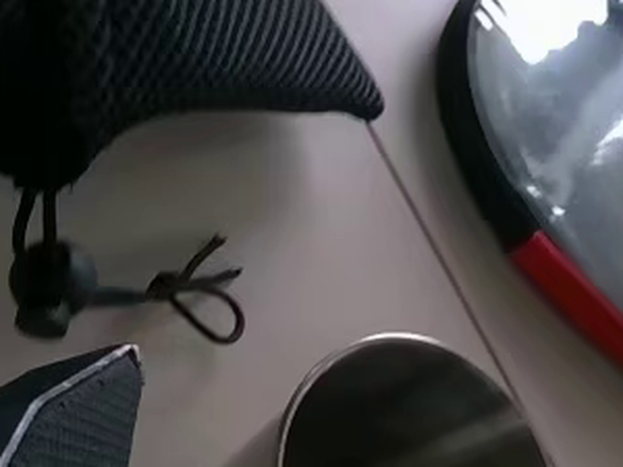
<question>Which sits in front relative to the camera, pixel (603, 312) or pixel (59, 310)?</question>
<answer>Pixel (59, 310), it seems.</answer>
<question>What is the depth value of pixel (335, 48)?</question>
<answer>It's 24.7 cm away.</answer>
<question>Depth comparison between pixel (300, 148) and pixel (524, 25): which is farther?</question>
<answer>That's pixel (524, 25).</answer>
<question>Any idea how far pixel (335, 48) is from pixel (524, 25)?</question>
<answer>Looks like 16.0 cm.</answer>
